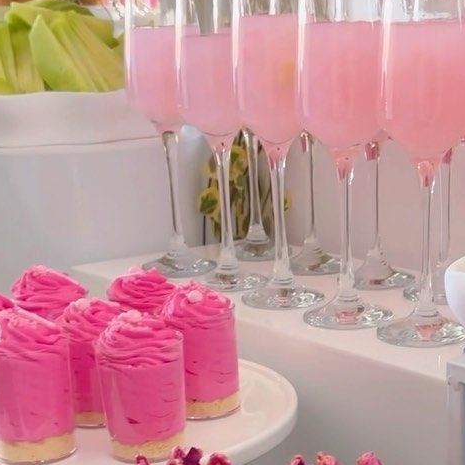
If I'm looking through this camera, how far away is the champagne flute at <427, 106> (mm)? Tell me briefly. The depth is 843 millimeters.
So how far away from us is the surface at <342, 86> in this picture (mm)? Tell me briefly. Somewhere near 870 millimeters.
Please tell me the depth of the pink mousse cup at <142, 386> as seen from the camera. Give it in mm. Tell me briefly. I'd estimate 826 millimeters.
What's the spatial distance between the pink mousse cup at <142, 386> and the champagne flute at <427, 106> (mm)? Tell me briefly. About 192 millimeters, straight-line.
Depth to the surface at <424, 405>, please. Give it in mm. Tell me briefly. 849 millimeters or so.
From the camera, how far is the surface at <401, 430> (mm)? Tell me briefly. Its depth is about 874 millimeters.
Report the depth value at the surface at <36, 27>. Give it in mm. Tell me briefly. Depth: 1100 millimeters.
